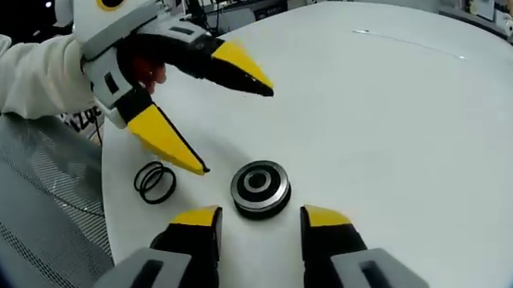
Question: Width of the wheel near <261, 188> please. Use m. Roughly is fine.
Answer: 0.04 meters.

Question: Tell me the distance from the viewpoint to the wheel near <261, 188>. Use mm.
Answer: 124 millimeters.

